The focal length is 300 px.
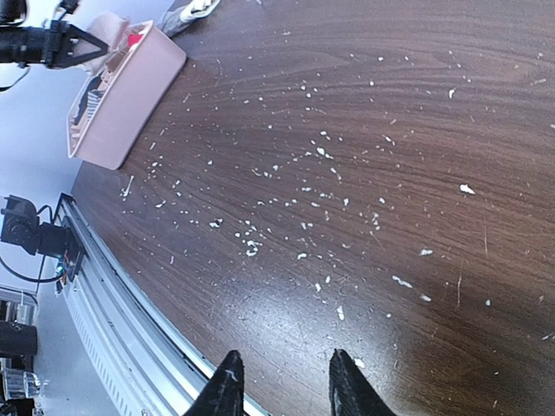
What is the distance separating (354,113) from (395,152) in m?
0.047

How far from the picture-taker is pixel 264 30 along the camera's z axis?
1.013 feet

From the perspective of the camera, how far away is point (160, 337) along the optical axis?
25.5cm

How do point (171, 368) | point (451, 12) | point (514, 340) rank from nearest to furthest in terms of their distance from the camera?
point (514, 340) → point (451, 12) → point (171, 368)

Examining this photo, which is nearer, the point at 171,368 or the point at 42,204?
the point at 171,368

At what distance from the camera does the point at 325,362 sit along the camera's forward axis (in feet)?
0.527

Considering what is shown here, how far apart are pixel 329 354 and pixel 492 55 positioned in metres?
0.230

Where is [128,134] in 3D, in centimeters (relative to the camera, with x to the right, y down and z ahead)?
(-22.9, -10.7, 39.3)

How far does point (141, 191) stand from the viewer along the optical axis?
1.141 feet

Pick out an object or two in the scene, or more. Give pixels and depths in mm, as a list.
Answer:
- dark wooden table [416,87]: 180 mm

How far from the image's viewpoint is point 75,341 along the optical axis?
36.1 cm

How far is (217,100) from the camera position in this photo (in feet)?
1.018

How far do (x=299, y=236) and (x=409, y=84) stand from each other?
13.4cm

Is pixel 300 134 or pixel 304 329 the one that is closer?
pixel 304 329

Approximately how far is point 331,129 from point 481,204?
0.118 meters

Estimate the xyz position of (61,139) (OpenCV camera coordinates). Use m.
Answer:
(-0.550, -0.165, 0.581)

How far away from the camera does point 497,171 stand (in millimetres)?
136

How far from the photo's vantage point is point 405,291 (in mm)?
149
